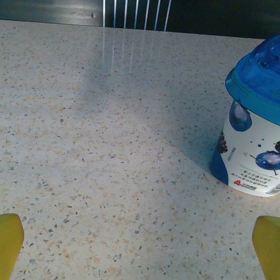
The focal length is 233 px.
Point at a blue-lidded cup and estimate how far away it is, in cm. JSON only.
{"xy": [277, 119], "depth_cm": 13.1}
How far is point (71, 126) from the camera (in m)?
0.239
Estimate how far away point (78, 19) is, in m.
0.406
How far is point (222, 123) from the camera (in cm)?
26.6
